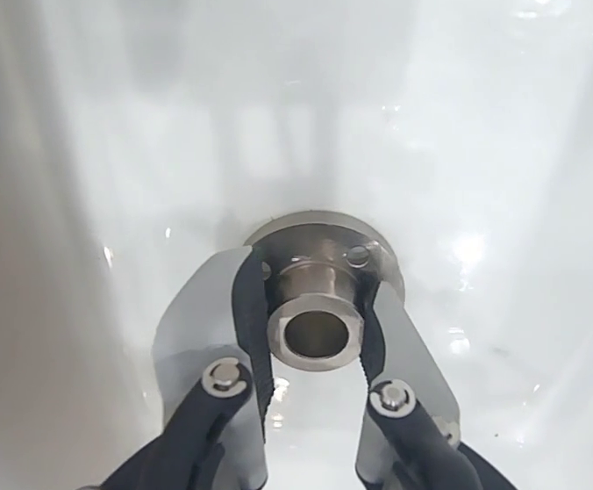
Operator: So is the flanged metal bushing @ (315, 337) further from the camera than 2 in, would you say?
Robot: yes
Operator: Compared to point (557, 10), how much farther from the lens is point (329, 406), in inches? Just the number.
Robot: 2.7
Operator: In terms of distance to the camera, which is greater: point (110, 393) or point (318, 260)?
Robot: point (110, 393)
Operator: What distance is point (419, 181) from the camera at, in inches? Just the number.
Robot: 4.6
